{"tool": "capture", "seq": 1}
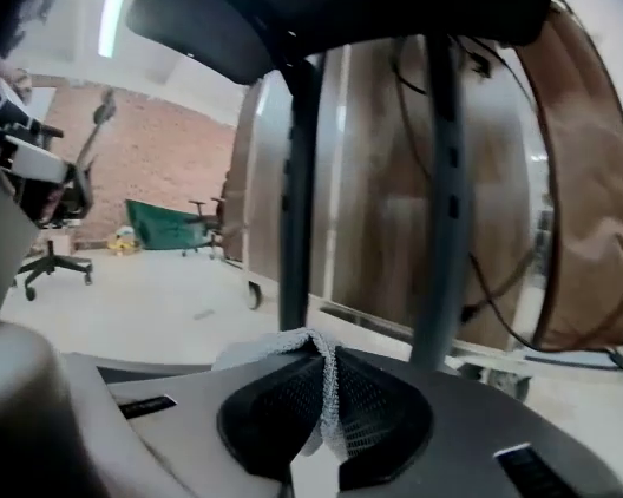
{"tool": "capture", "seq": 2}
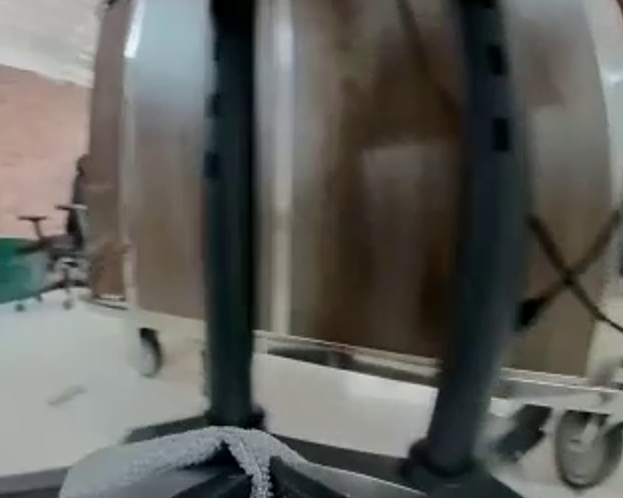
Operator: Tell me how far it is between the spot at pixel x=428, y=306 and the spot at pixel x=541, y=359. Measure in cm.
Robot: 12.4
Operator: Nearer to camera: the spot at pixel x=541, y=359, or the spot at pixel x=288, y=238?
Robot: spot at pixel x=541, y=359
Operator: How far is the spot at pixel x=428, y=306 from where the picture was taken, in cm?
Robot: 30.0
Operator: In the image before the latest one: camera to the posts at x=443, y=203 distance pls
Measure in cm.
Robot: 14.7
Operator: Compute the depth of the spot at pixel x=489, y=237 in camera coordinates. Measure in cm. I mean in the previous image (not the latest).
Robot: 18.3
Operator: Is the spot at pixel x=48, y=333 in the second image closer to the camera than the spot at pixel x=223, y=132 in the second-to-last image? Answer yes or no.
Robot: Yes.
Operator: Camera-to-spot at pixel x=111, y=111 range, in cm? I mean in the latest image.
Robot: 63.5
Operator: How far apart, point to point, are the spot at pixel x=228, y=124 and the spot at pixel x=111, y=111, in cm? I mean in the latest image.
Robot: 64.7
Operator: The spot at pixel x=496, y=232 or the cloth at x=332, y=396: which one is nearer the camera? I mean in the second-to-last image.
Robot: cloth at x=332, y=396
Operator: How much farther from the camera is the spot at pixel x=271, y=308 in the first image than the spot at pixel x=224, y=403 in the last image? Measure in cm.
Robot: 49.1
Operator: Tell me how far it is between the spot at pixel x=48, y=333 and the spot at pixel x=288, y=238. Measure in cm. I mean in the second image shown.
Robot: 129.4
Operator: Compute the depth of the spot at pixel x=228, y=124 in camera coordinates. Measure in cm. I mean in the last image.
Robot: 22.4
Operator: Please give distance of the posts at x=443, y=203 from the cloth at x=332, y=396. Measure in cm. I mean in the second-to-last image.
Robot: 19.1
